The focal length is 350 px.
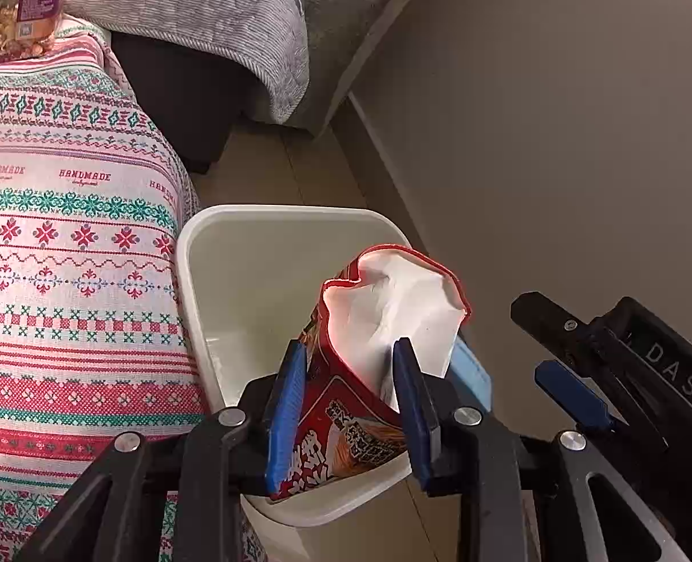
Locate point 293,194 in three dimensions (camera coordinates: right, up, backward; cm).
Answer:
(-10.1, 16.8, -66.5)

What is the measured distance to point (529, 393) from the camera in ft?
1.710

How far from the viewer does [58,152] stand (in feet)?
0.580

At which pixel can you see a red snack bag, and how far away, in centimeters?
[356,418], 11.3 centimeters

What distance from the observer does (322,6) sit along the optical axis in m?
0.443

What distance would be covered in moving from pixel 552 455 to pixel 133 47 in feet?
1.570

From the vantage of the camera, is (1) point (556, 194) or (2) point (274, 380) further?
(1) point (556, 194)

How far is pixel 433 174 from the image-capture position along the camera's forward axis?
0.639 m

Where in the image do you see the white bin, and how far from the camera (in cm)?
(219, 252), 26.5 cm

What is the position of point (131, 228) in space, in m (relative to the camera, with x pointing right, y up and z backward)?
(-0.137, 0.032, -0.194)

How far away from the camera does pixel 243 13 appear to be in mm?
288

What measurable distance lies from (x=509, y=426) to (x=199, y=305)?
548 mm

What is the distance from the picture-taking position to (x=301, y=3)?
0.333m

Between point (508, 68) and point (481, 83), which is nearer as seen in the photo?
point (508, 68)

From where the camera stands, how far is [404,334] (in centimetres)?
11.9

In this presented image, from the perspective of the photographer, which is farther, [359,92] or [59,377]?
[359,92]

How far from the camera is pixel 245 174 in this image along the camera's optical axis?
0.615 m

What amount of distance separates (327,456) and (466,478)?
0.074 m

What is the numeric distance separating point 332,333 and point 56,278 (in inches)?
6.58
